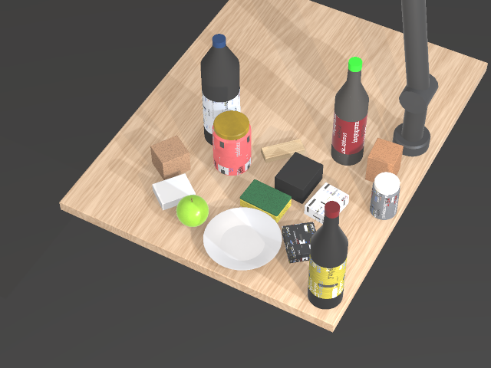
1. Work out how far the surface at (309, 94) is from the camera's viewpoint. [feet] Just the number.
9.1
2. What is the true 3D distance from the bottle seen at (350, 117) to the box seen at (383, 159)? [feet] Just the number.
0.4
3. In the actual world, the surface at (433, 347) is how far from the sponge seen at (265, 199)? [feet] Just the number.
3.5
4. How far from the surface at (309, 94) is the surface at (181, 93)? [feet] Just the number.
1.0
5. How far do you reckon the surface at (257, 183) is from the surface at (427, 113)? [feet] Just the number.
1.6
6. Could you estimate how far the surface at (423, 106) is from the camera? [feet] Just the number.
8.3
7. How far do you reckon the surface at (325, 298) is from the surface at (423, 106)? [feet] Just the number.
1.6
